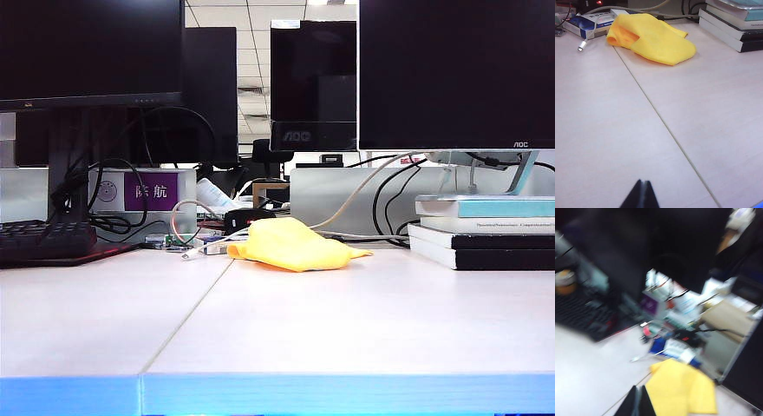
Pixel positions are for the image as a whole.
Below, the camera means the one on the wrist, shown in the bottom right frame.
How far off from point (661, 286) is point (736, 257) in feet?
3.903

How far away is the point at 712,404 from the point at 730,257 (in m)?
1.511

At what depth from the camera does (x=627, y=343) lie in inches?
30.07

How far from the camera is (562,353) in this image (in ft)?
2.240

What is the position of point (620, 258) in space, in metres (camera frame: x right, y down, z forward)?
(-0.108, -0.150, 0.555)

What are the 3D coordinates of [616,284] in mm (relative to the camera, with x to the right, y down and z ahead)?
(-134, -89, 623)

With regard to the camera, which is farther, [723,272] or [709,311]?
[723,272]

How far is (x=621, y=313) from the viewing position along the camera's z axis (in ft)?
2.883

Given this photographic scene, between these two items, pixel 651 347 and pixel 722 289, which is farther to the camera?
pixel 722 289

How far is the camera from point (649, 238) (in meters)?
0.441

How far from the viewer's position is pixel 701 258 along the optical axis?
27.09 inches

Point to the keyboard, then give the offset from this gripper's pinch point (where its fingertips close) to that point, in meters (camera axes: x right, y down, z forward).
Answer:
(567,312), offset (-0.353, -0.034, 0.688)

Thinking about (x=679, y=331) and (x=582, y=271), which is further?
(x=582, y=271)

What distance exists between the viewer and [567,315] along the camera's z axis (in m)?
0.773

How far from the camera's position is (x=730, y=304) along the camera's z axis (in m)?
0.833

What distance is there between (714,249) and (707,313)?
0.242 m

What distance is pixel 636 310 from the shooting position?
0.864m

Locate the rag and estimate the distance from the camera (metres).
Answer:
(682,389), 0.594 metres

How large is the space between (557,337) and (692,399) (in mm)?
529
